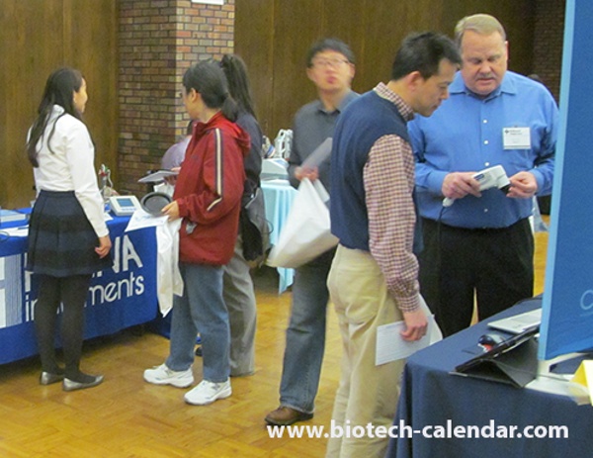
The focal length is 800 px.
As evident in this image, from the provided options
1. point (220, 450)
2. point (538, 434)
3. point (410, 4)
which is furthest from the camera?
point (410, 4)

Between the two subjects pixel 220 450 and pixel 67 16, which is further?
pixel 67 16

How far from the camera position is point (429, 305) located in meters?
2.85

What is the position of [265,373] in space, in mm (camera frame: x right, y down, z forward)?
(-154, 713, 3971)

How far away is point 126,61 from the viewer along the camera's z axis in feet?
20.6

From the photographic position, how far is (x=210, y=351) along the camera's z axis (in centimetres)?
352

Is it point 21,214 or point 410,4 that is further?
point 410,4

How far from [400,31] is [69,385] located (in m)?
7.22

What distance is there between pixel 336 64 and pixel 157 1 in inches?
133

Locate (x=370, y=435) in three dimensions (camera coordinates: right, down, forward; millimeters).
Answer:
(208, 584, 2271)

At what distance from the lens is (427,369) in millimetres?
1755

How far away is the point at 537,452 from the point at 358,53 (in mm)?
8263

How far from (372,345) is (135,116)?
4.46 meters

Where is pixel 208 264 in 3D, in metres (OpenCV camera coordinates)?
(-0.37, 0.15, 3.38)

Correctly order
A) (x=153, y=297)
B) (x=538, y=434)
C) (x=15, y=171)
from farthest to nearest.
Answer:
1. (x=15, y=171)
2. (x=153, y=297)
3. (x=538, y=434)

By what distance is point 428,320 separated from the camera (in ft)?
7.41

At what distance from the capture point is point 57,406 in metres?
3.51

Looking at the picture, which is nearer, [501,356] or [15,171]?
[501,356]

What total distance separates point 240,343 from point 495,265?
5.18 feet

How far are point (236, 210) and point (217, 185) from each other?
0.20m

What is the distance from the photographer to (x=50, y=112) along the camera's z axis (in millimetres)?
3500

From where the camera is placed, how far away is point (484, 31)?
262 centimetres

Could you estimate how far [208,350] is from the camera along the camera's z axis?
3.52m
